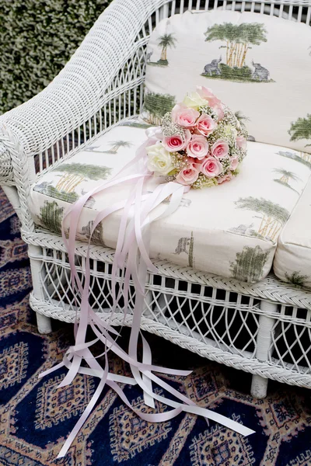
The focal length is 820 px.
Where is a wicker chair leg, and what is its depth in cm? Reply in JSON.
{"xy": [263, 348], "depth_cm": 195.3}
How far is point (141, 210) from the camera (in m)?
1.88
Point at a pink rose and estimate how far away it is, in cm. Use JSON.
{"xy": [184, 116], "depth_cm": 194.0}
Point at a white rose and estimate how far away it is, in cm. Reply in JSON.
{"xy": [158, 159], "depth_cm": 194.6}
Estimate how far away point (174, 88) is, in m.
2.29
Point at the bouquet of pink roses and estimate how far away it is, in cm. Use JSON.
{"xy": [197, 142], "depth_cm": 193.9}
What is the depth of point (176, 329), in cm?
205.2
